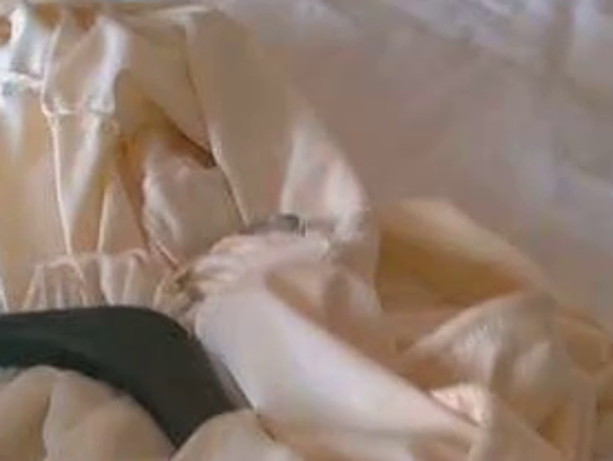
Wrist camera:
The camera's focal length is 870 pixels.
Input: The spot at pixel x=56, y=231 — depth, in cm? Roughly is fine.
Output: about 49 cm
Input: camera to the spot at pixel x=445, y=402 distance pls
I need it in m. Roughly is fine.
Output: about 0.31 m
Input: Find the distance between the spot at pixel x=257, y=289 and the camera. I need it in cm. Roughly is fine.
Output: about 36 cm
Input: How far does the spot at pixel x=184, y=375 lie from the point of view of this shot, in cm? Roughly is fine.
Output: about 37 cm
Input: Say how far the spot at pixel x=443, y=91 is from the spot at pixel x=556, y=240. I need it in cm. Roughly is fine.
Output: about 21 cm
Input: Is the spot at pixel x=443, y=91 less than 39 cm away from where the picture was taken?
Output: nope
